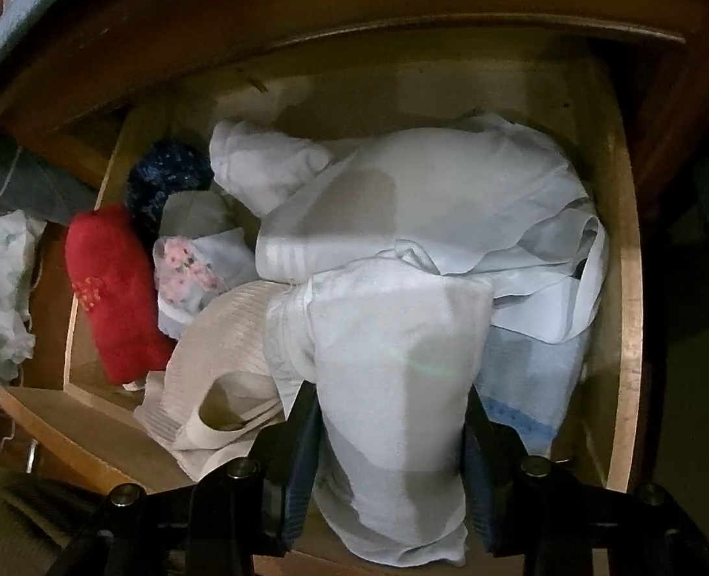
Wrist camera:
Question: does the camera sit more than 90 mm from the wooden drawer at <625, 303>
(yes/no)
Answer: yes

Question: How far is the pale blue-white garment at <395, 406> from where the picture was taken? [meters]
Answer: 0.095

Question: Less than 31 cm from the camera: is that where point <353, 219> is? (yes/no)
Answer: yes

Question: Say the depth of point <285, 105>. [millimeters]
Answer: 310

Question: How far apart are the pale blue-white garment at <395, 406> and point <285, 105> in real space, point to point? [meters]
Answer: 0.291

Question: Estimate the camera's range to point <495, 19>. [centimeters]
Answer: 10.9

